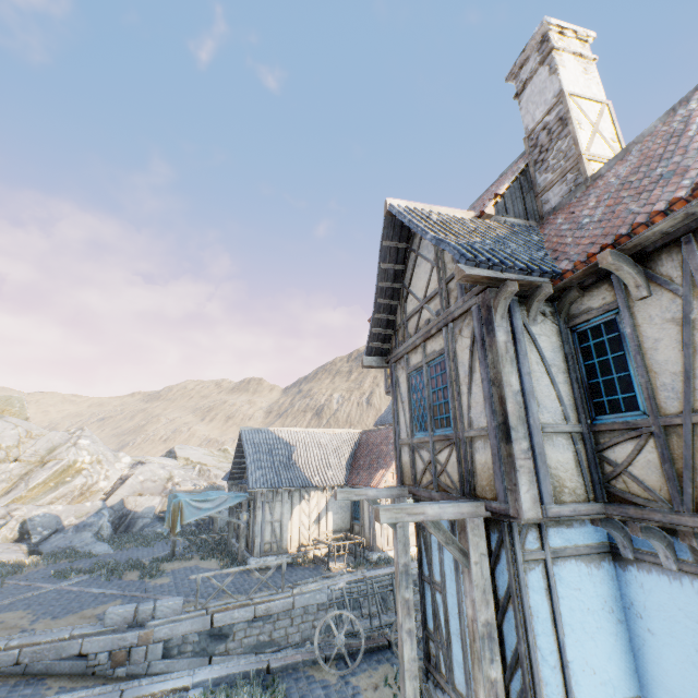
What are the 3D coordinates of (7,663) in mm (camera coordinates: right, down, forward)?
(-9039, 8318, 9227)

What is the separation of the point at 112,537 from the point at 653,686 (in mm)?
26932

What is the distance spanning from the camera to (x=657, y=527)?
430 cm

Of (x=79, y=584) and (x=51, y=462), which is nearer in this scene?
(x=79, y=584)

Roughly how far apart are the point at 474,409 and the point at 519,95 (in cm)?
910

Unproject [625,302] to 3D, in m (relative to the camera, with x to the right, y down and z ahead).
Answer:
(3.32, -0.56, 4.20)

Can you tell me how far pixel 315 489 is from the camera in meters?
18.4

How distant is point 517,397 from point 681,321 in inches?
71.6

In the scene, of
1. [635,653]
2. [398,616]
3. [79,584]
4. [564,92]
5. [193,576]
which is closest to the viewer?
[635,653]

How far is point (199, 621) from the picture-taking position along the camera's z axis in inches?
432

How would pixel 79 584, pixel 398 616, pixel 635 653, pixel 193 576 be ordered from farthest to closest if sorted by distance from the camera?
pixel 79 584, pixel 193 576, pixel 398 616, pixel 635 653

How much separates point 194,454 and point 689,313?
43.9 m

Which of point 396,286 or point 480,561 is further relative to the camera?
point 396,286

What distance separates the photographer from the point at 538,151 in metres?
8.52

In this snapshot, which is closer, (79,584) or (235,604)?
(235,604)

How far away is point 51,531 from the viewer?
2067 cm

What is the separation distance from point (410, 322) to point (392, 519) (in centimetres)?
433

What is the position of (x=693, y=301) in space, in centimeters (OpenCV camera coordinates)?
(351, -48, 356)

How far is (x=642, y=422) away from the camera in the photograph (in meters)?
3.95

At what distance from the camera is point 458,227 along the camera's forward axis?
6.56 meters

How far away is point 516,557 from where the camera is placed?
448 cm

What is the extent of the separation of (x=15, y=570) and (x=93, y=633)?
32.7ft

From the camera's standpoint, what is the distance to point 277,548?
16719mm
